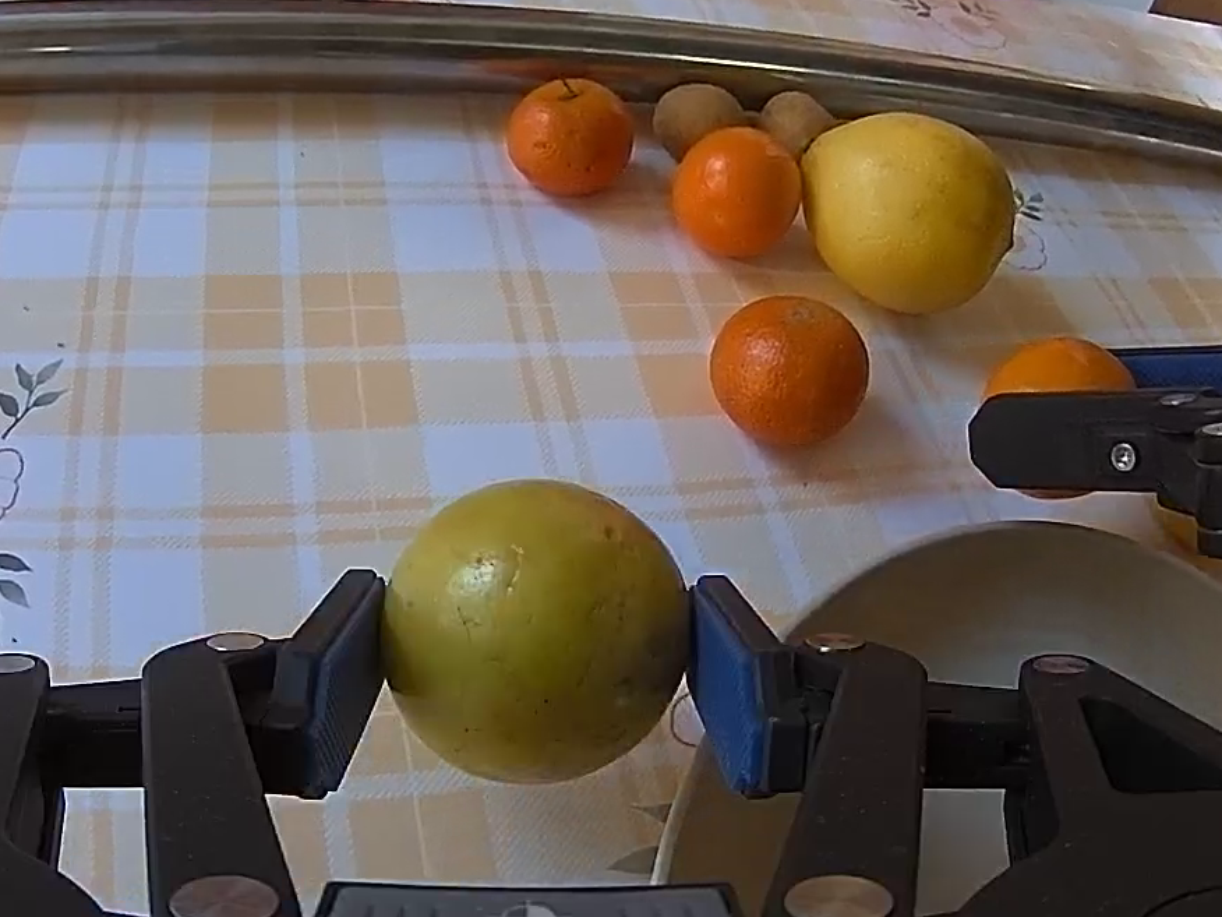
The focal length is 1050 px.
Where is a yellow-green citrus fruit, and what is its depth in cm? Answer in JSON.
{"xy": [533, 630], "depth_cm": 12.6}
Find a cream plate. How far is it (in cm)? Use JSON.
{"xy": [1012, 606], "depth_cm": 20.8}
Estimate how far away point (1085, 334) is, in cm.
30.1
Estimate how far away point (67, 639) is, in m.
0.181
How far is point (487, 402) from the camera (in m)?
0.239
